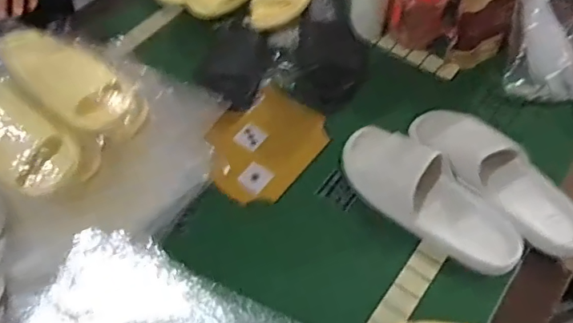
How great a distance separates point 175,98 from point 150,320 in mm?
360

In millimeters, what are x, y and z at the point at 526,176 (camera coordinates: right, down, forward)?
(342, 21, 745)

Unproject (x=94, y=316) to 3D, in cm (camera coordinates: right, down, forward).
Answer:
(-24.2, 19.6, 64.8)

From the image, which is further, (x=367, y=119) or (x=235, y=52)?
(x=235, y=52)

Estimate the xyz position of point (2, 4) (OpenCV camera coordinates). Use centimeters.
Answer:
(-43.4, -24.0, 76.7)

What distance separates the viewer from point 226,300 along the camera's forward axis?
0.652 metres

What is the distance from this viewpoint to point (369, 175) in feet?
2.457

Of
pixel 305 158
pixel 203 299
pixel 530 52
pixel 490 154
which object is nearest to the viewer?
pixel 203 299

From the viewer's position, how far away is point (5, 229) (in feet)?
2.305

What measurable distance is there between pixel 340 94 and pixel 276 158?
161 millimetres

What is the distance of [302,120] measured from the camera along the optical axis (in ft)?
2.841

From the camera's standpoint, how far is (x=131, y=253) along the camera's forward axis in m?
0.688

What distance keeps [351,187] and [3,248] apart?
49.8 cm

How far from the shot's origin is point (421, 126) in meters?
0.821

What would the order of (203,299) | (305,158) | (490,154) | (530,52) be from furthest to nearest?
(530,52)
(305,158)
(490,154)
(203,299)

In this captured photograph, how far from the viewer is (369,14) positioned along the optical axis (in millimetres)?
935

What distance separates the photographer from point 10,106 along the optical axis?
705 mm

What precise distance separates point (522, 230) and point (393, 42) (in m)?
0.416

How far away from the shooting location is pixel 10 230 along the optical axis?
702mm

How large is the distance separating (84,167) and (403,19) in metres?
0.599

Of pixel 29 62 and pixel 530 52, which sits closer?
pixel 29 62

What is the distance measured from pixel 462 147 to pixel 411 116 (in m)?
0.126

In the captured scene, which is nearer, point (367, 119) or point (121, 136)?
point (121, 136)
